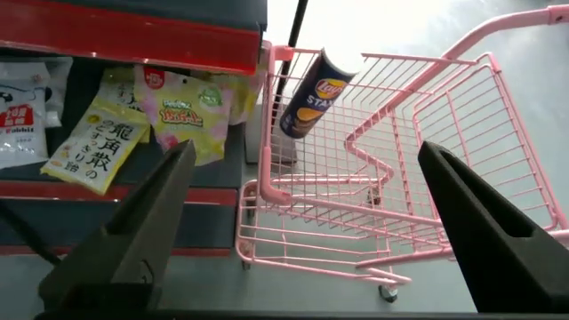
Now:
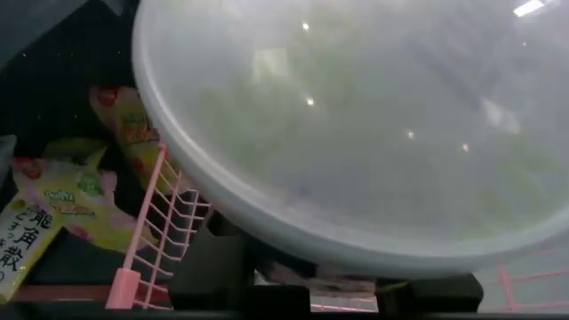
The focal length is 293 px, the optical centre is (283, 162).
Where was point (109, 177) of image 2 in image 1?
[228, 92]
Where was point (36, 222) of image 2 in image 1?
[115, 134]
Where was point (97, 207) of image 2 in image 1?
[209, 116]
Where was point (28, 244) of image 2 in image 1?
[113, 151]
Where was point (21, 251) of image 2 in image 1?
[108, 156]
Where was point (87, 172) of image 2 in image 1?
[209, 86]
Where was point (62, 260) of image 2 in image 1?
[141, 167]
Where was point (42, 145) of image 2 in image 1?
[94, 69]
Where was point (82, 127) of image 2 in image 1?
hidden
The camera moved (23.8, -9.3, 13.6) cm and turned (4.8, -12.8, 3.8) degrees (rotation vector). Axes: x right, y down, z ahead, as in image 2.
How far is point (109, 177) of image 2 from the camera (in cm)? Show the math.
In image 1: (228, 92)
Lens distortion: small
With the camera's turn undone = (228, 92) rotated by (-4.8, 12.8, -3.8) degrees = (291, 120)
Shift in x = 291 - 109 = 182 px
Pixels from centre = 291 - 283 = 8 px
Depth = (focal length × move right - pixels from centre × move ahead) / shift = (293 × 23.8 - 8 × 13.6) / 182 = (6973.4 - 108.8) / 182 = 6864.6 / 182 = 37.7 cm
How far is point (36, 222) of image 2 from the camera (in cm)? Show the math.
In image 1: (115, 134)
Lens distortion: small
With the camera's turn undone = (115, 134) rotated by (-4.8, 12.8, -3.8) degrees = (193, 168)
Shift in x = 193 - 36 = 157 px
Pixels from centre = 193 - 283 = -90 px
Depth = (focal length × move right - pixels from centre × move ahead) / shift = (293 × 23.8 - (-90) × 13.6) / 157 = (6973.4 - (-1224)) / 157 = 8197.4 / 157 = 52.2 cm
